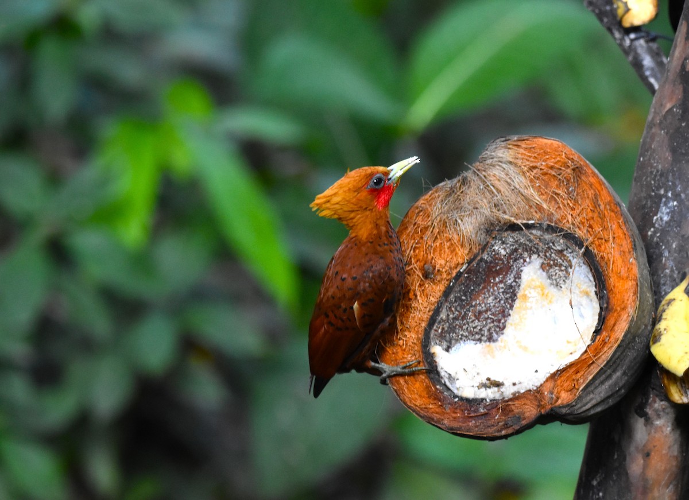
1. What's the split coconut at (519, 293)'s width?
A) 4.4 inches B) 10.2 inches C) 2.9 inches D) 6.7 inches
D) 6.7 inches
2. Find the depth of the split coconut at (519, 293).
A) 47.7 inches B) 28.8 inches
B) 28.8 inches
